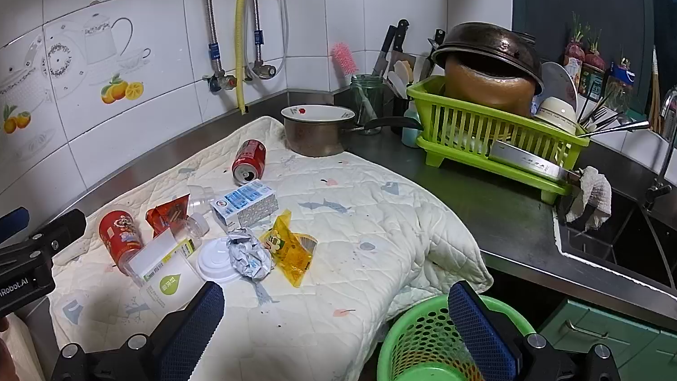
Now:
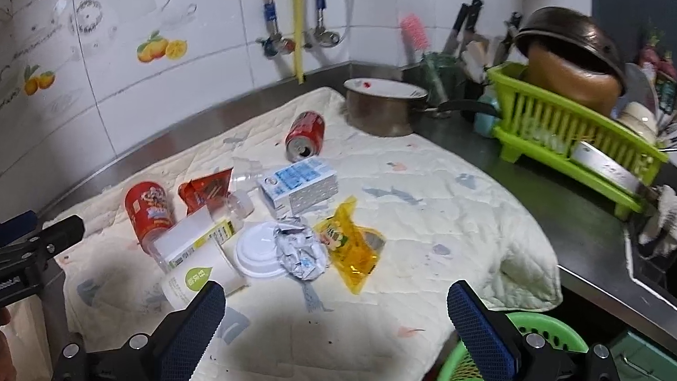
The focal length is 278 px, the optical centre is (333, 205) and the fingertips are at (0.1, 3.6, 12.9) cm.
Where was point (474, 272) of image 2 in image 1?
[397, 262]
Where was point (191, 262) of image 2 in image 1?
[162, 272]
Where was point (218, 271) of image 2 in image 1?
[185, 277]
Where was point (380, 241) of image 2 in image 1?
[313, 243]
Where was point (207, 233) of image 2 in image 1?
[172, 250]
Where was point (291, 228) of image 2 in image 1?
[239, 237]
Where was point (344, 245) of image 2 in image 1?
[282, 247]
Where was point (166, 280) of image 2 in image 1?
[143, 290]
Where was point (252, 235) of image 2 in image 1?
[209, 249]
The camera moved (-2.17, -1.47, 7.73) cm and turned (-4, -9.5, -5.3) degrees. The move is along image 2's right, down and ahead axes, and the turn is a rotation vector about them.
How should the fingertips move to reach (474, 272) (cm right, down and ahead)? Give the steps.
Same point in image 1: (397, 262)
Lens distortion: too large to triangulate
Estimated depth ≈ 30.2 cm
Right of the camera ≈ 17.3 cm
Down from the camera ≈ 8.1 cm
From the fingertips = (right, down, depth) − fingertips = (17.3, 8.1, 30.2) − (0.1, 3.6, 12.9) = (17.2, 4.5, 17.3) cm
Is that point where the fingertips would close? no
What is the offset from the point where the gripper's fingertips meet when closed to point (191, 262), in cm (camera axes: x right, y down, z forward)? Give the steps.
Same point in image 1: (162, 272)
Lens distortion: too large to triangulate
Estimated depth ≈ 26.4 cm
Right of the camera ≈ -15.2 cm
Down from the camera ≈ 6.1 cm
From the fingertips = (right, down, depth) − fingertips = (-15.2, 6.1, 26.4) − (0.1, 3.6, 12.9) = (-15.3, 2.5, 13.5) cm
Is that point where the fingertips would close? no
